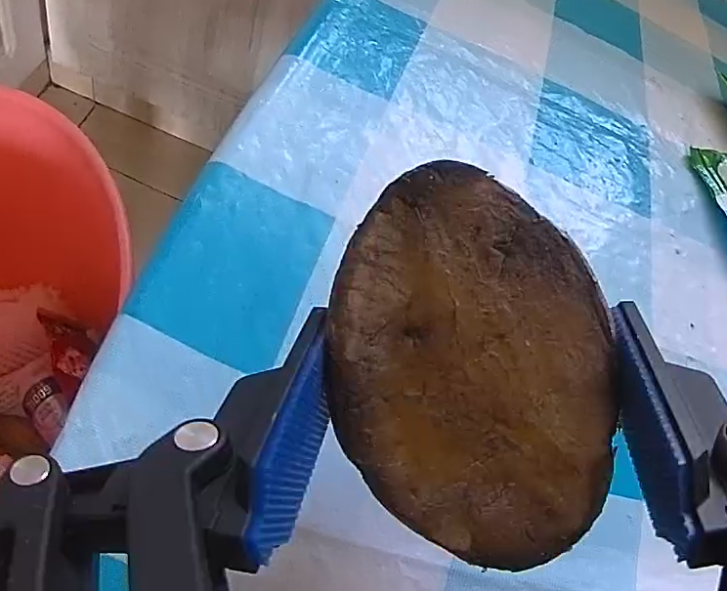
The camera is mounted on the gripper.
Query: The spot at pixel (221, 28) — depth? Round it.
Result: 62 centimeters
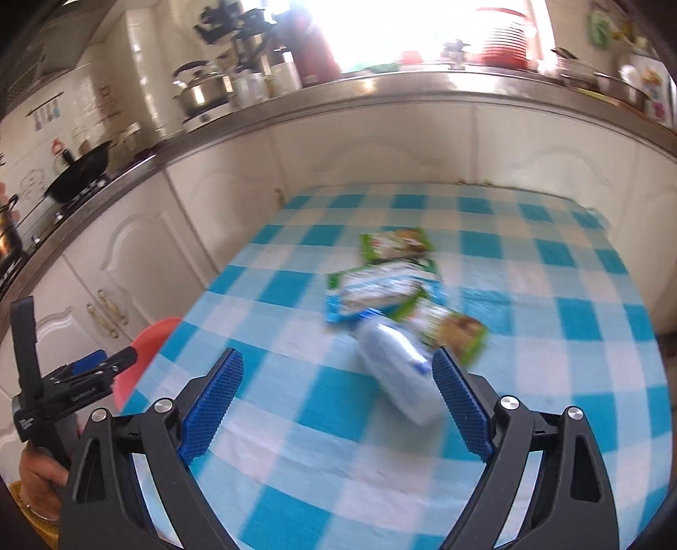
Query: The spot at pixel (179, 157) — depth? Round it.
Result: 58 centimeters
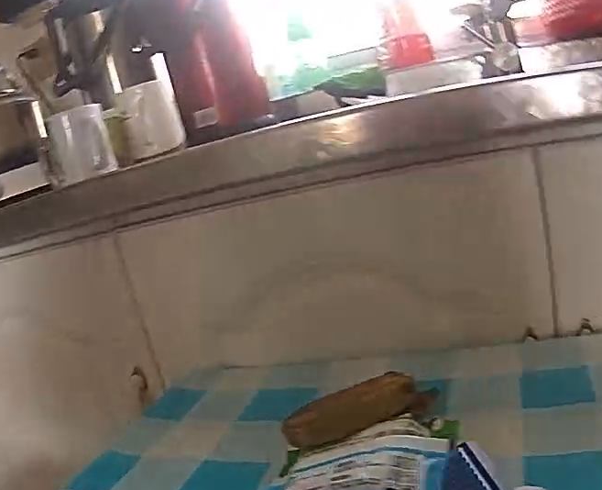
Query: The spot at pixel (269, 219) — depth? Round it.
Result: 50 centimeters
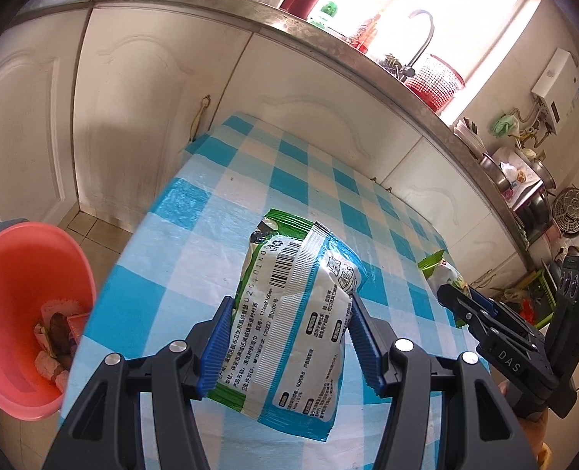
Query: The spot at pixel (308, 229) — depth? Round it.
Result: 13 centimeters
